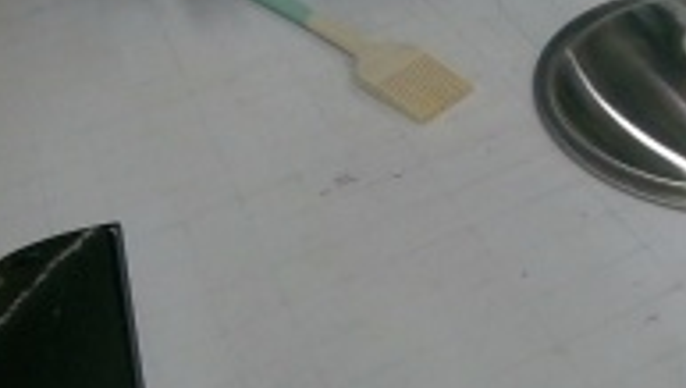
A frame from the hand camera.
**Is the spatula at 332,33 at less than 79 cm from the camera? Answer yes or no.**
yes

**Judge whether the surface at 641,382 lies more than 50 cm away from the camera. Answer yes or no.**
no

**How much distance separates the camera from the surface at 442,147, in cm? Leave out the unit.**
31.3

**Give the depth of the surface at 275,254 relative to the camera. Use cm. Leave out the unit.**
28.6

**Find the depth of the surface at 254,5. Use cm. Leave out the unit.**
41.2

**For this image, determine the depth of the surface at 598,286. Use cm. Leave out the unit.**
25.1

